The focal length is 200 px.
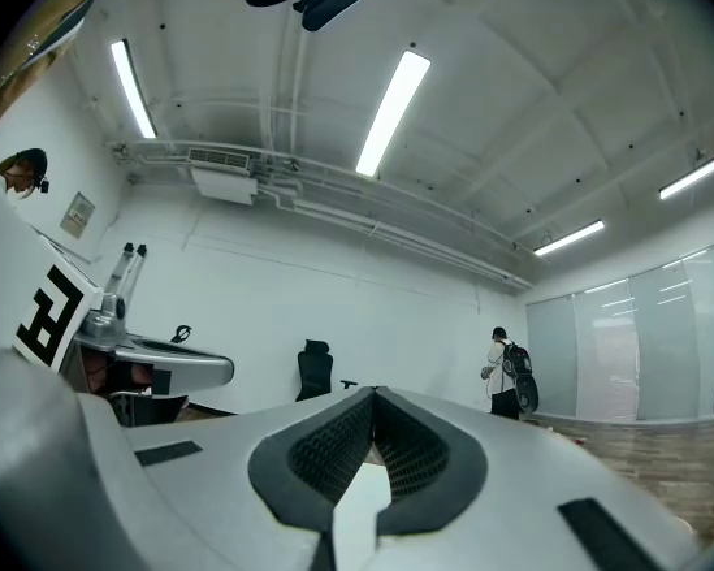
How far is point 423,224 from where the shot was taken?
10.355ft

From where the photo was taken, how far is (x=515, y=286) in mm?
3386

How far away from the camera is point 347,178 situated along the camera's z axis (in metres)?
2.572

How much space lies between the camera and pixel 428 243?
2.670m

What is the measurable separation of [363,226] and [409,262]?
3.346 feet

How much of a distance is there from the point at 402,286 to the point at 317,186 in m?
1.970

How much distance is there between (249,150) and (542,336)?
5544mm

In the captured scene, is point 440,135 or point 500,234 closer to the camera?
point 440,135

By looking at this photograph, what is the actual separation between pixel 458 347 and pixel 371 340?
153.8 centimetres

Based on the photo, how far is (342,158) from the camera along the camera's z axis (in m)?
2.460

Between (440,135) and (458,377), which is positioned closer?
(440,135)

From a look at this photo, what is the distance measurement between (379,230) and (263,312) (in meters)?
1.842

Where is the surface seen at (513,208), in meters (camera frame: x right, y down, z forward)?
(2.751, -1.404, 2.741)

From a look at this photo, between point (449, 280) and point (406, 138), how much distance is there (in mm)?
2357

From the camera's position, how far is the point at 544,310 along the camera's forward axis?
2.943 metres

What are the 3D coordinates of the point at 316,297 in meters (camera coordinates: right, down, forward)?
(-0.534, 0.154, 2.575)

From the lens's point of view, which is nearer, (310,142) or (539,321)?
(310,142)

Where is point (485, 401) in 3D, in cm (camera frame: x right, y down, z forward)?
(226.2, 208.5, 274.3)

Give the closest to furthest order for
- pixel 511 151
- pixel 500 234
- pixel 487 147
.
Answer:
pixel 511 151 < pixel 487 147 < pixel 500 234

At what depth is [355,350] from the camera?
2.510 metres

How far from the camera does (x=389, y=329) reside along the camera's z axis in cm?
270.4

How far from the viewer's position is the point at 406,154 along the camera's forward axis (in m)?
2.364

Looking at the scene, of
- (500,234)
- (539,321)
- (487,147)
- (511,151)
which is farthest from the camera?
(539,321)
